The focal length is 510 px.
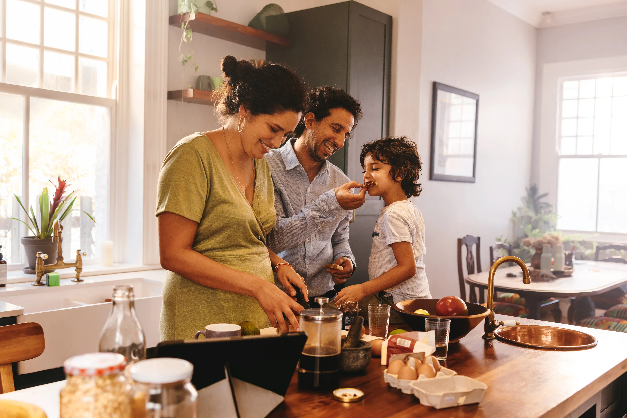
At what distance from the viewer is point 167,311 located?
157 cm

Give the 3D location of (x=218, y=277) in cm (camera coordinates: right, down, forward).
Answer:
(-27, 20, 147)

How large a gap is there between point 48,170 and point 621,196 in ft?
20.0

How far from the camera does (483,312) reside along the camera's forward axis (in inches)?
64.8

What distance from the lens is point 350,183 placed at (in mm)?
2025

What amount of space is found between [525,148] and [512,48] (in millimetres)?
1272

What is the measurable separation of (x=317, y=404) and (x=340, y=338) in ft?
0.55

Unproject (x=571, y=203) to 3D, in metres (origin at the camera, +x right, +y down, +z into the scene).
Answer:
(3.25, -0.07, 6.46)

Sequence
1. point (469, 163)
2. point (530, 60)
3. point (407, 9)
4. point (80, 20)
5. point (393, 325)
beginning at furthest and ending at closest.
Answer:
point (530, 60), point (469, 163), point (407, 9), point (80, 20), point (393, 325)

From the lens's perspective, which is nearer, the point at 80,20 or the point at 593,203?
the point at 80,20

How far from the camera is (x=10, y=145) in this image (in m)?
2.82

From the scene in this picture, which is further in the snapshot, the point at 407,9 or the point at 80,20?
the point at 407,9

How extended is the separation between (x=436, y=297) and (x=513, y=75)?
306 cm

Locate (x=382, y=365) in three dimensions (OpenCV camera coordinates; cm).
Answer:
(19, 42, 138)

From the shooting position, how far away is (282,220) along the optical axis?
6.75 ft

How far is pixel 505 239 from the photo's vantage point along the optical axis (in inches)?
246

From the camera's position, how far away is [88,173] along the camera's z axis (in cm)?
317

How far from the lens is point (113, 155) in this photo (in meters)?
3.25

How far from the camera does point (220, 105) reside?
1759 millimetres

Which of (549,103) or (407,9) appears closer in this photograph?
(407,9)

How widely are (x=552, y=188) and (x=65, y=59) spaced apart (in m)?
5.80

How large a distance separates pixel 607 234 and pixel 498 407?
5.95m

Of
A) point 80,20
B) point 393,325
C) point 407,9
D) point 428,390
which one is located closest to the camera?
point 428,390
